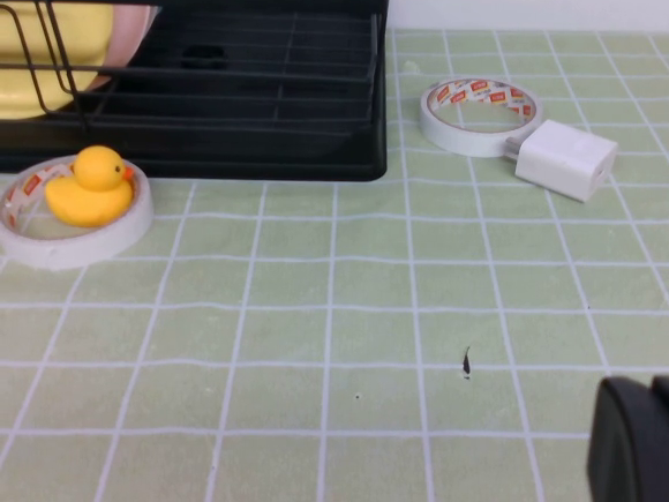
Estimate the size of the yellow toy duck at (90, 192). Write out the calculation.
Real size ≈ 5.1 cm
Edge pixels: (61, 220), (123, 163)
Apparent size = √((123 - 61)² + (220 - 163)²) = 84 px
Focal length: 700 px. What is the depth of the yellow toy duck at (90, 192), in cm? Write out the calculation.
Distance from the camera = focal length · real size / apparent size = 700 · 5.1 / 84 = 42.5 cm
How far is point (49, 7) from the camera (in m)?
0.41
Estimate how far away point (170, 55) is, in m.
0.59
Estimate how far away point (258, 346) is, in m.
0.38
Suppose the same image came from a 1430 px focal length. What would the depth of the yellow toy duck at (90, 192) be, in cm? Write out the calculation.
Distance from the camera = focal length · real size / apparent size = 1430 · 5.1 / 84 = 86.8 cm
